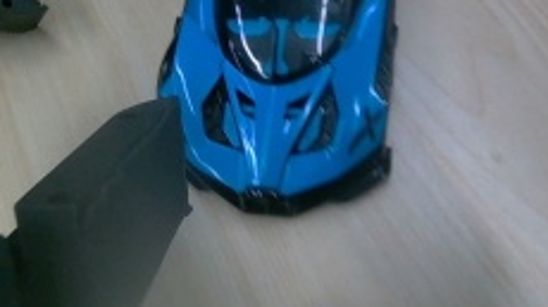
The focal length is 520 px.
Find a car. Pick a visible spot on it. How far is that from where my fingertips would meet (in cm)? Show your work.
Where the fingertips would meet: pixel (376, 122), depth ≈ 11.2 cm
Car: pixel (291, 32), depth ≈ 15.1 cm
Forward = object depth - fingertip depth = 15.1 - 11.2 = 3.9 cm
Right of the fingertips ≈ -2.1 cm
Down from the fingertips ≈ -2.4 cm
Straight-line distance = sqrt(forward^2 + right^2 + down^2) = sqrt(3.9^2 + (-2.1)^2 + (-2.4)^2) = 5.0 cm
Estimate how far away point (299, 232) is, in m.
0.149
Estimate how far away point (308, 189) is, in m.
0.141
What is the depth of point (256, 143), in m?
0.143
